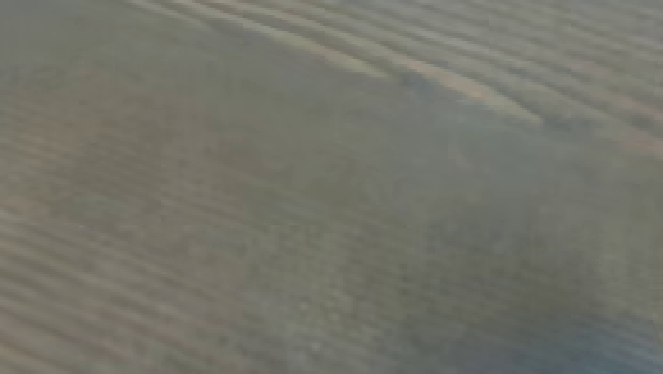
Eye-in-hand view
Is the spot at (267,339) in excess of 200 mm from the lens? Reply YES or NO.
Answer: YES.
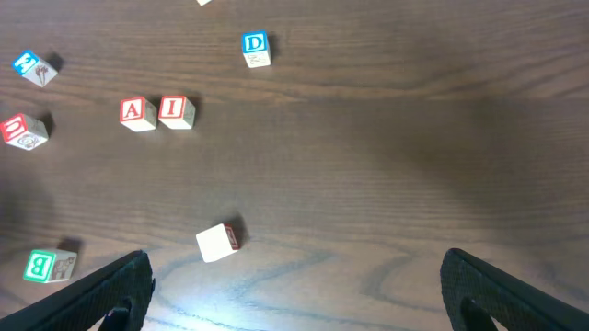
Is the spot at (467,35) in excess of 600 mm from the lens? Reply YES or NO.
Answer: NO.
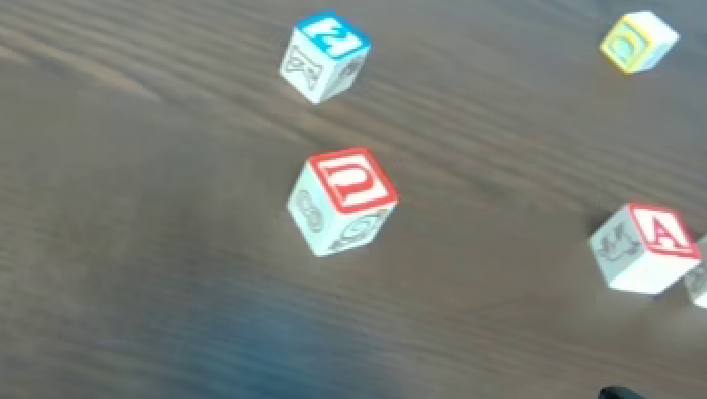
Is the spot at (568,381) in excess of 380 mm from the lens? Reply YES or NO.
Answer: NO.
